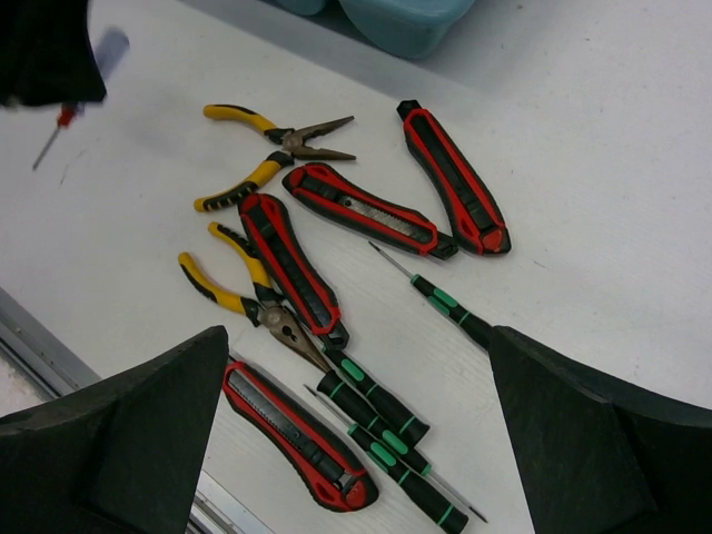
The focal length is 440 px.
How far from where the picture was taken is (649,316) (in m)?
0.307

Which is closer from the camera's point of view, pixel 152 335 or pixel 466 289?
pixel 466 289

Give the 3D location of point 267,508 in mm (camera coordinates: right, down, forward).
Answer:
(-68, 172, 313)

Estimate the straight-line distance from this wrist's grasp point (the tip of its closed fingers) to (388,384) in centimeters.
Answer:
18.7

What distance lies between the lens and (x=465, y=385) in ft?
1.032

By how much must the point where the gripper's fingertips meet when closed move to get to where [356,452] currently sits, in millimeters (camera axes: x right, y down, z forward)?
(-2, 107, 164)

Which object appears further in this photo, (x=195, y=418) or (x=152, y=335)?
(x=152, y=335)

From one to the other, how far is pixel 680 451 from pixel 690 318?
0.305m

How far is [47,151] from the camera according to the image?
450 mm

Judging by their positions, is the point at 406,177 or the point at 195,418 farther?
the point at 406,177

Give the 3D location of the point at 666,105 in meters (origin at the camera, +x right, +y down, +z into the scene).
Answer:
(0.249, -0.134, 0.352)

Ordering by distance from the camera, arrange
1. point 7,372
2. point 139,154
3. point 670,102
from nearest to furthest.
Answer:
point 670,102 < point 7,372 < point 139,154

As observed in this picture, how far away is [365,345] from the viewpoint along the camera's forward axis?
335 mm

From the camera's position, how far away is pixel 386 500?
30.1cm

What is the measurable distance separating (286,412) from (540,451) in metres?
0.236

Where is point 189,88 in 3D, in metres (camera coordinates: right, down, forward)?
(-0.175, -0.185, 0.441)

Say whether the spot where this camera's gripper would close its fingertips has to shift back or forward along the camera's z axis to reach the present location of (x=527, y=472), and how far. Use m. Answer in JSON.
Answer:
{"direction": "back", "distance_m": 0.033}

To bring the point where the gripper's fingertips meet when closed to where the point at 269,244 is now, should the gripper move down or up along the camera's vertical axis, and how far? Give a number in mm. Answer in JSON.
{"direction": "up", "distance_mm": 44}

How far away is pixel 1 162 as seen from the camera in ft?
1.500

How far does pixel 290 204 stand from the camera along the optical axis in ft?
1.253

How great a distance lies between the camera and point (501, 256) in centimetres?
33.8

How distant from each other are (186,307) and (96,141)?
21.6 cm

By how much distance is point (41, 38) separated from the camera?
0.226 metres

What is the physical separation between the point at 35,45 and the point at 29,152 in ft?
0.954

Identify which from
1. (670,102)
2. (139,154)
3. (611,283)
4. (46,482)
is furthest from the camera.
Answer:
(139,154)

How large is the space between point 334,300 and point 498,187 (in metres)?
0.162

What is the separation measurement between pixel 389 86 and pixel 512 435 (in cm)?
35.0
